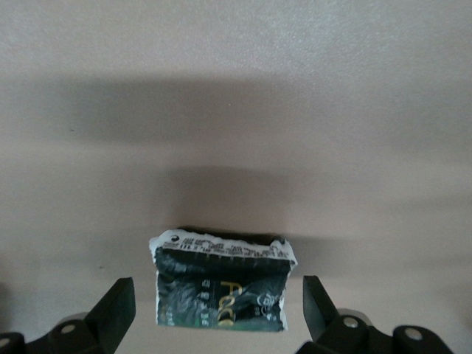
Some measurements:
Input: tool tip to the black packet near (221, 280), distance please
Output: It measures 21 mm.
